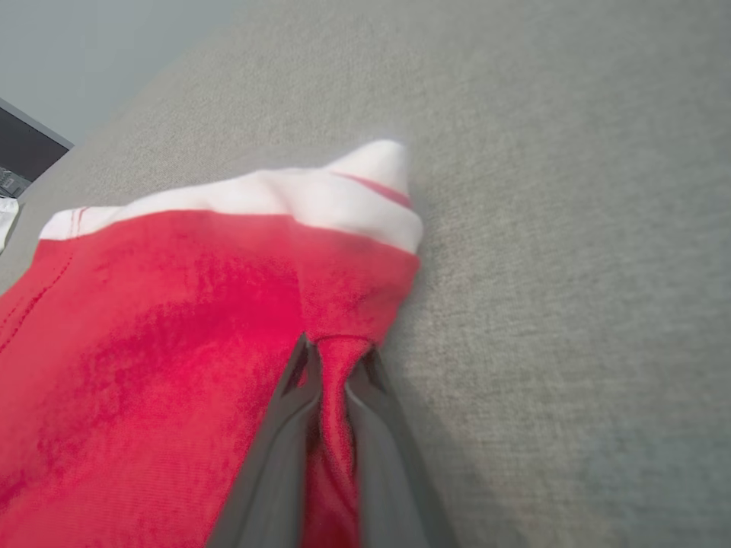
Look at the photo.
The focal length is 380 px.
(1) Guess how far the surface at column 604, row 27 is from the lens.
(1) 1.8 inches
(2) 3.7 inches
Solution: 2
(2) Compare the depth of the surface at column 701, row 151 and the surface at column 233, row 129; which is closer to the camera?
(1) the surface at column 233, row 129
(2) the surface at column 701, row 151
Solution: 2
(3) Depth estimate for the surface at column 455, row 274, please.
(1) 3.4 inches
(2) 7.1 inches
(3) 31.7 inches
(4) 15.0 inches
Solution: 1
